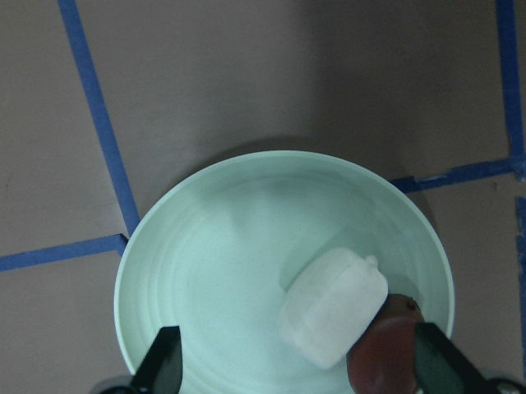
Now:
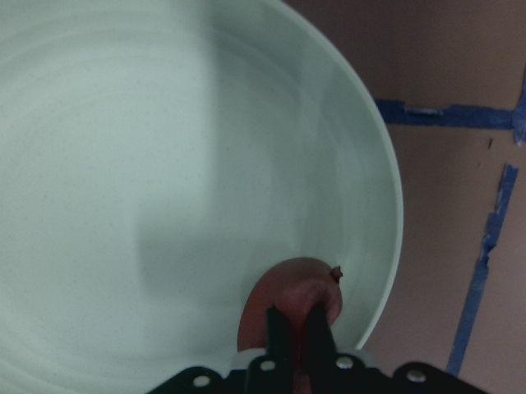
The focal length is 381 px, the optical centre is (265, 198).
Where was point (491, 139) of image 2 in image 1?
[495, 182]
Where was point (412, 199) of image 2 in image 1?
[443, 239]
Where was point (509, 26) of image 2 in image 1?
[480, 104]
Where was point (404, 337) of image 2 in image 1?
[474, 345]
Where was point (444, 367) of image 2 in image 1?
[521, 366]
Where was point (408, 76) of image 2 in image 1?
[410, 160]
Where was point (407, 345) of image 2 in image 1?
[478, 351]
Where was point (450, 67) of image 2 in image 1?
[442, 145]
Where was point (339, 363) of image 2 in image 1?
on the gripper
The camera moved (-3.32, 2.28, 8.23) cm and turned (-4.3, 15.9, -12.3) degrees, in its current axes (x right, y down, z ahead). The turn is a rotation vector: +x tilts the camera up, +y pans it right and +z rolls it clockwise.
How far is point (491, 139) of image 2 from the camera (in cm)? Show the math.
Same point in image 1: (495, 182)
Lens distortion: small
Corrected for the turn = (495, 182) rotated by (4.3, -15.9, 12.3) degrees = (371, 190)
Disparity in x = 371 - 491 = -120 px
Pixels from centre = 371 - 265 = 106 px
Depth = (focal length * move right - pixels from centre * move ahead) / disparity = (381 * (-3.32) - 106 * 8.23) / (-120) = (-1264.92 - 872.38) / (-120) = -2137.3 / (-120) = 17.8 cm
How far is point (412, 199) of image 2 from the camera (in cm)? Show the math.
Same point in image 1: (443, 239)
Lens distortion: small
Corrected for the turn = (443, 239) rotated by (4.3, -15.9, 12.3) degrees = (318, 231)
Disparity in x = 318 - 412 = -94 px
Pixels from centre = 318 - 265 = 53 px
Depth = (focal length * move right - pixels from centre * move ahead) / disparity = (381 * (-3.32) - 53 * 8.23) / (-94) = (-1264.92 - 436.19) / (-94) = -1701.11 / (-94) = 18.1 cm
